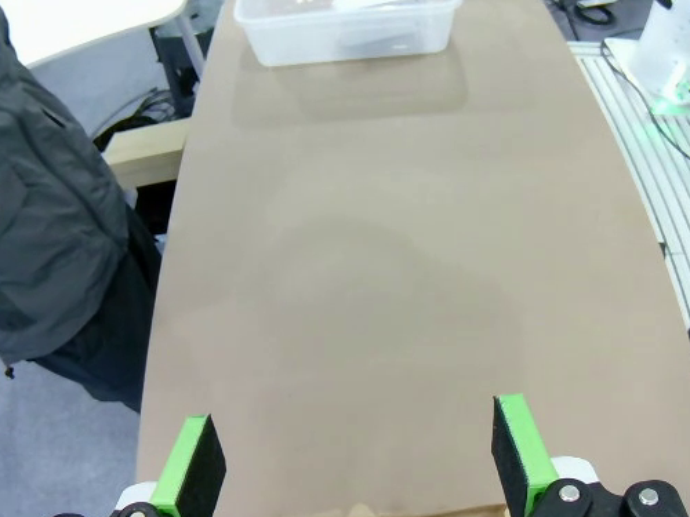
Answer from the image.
1. Depth to the surface at (629,349), please. Tell me briefly.
Roughly 46.3 cm.
2. Depth to the surface at (320,343), please. Tell me briefly.
Roughly 50.4 cm.
3. Depth to the surface at (189,36), please. Tell me briefly.
Roughly 122.1 cm.
4. Depth to the surface at (544,200), please. Tell me briefly.
Roughly 56.7 cm.
5. Depth to the surface at (233,28), please. Tell me briefly.
Roughly 81.8 cm.
6. Depth to the surface at (544,342), please. Tell me briefly.
Roughly 47.9 cm.
7. What's the depth of the surface at (411,146) in this frame? Tell me briefly.
The depth is 62.8 cm.
